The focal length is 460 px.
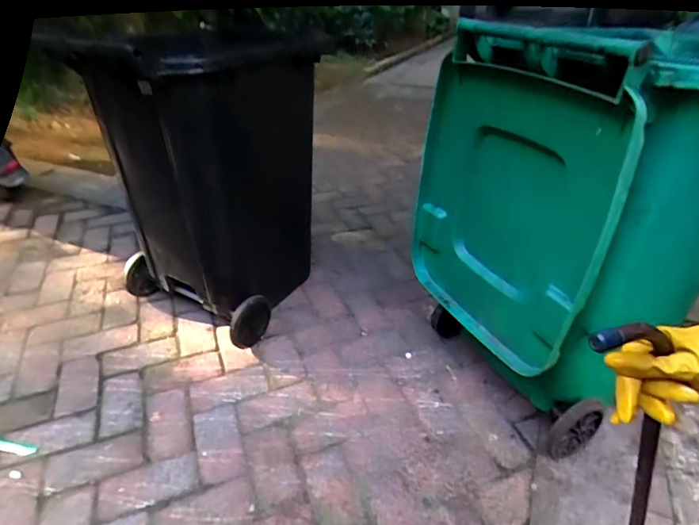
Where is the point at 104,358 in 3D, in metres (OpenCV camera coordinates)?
(-0.790, 0.310, 1.474)

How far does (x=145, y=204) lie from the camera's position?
1418mm

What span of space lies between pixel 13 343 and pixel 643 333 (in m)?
1.811

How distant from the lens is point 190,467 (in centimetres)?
114.8

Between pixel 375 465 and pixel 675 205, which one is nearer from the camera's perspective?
pixel 675 205

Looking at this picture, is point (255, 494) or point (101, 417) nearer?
point (255, 494)

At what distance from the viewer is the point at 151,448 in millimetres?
1201

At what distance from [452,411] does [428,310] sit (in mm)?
385

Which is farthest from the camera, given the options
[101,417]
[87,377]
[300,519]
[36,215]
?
[36,215]

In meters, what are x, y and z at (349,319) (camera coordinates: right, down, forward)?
(-0.001, 0.201, 1.625)

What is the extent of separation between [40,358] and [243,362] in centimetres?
65.1

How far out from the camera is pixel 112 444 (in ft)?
3.962

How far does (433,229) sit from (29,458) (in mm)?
1205

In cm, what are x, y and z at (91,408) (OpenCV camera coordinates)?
(-73.7, 41.8, 130.8)

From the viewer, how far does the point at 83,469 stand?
3.795ft

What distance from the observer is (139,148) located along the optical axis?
4.214 ft

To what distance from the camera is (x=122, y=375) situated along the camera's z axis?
1407mm

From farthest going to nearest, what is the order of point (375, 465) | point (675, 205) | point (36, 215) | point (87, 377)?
1. point (36, 215)
2. point (87, 377)
3. point (375, 465)
4. point (675, 205)

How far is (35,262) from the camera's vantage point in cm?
197.4

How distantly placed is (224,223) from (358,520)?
922 mm

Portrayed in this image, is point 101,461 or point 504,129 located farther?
point 101,461

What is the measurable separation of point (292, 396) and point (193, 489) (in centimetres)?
35.1

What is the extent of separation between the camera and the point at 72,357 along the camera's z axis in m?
1.469
